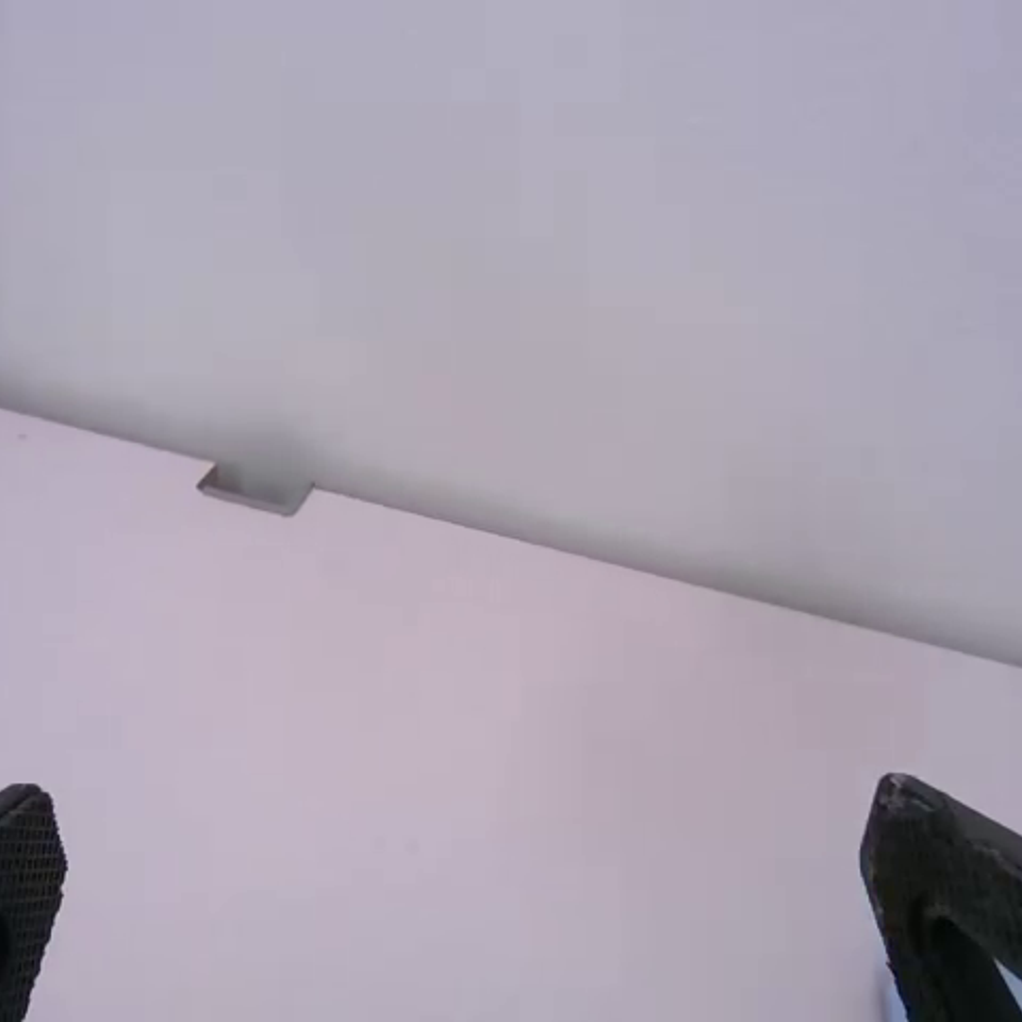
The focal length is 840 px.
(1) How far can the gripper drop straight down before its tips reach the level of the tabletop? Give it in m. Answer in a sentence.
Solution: To bring its tips level with the tabletop, the hand must descend 0.230 meters.
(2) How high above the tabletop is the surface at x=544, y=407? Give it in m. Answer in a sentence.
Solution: Measured up from the tabletop, the surface at x=544, y=407 is at 0.080 meters.
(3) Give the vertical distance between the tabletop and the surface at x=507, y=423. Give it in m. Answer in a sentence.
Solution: Measured up from the tabletop, the surface at x=507, y=423 is at 0.064 meters.
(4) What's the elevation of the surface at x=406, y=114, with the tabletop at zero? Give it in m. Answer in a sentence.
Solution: Measured up from the tabletop, the surface at x=406, y=114 is at 0.216 meters.
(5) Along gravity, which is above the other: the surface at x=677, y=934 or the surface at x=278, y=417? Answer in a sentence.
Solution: The one that's higher is the surface at x=278, y=417.
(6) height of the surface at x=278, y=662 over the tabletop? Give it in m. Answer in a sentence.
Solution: Relative to the tabletop, the height of the surface at x=278, y=662 is 0.000 meters.
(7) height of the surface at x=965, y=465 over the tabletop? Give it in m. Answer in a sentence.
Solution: Relative to the tabletop, the height of the surface at x=965, y=465 is 0.103 meters.
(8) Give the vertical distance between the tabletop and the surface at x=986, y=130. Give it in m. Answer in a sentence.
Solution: Relative to the tabletop, the height of the surface at x=986, y=130 is 0.251 meters.
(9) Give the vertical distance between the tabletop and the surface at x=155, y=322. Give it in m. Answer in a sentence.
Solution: Relative to the tabletop, the height of the surface at x=155, y=322 is 0.075 meters.
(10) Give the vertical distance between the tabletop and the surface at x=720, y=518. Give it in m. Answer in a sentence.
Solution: Relative to the tabletop, the height of the surface at x=720, y=518 is 0.035 meters.
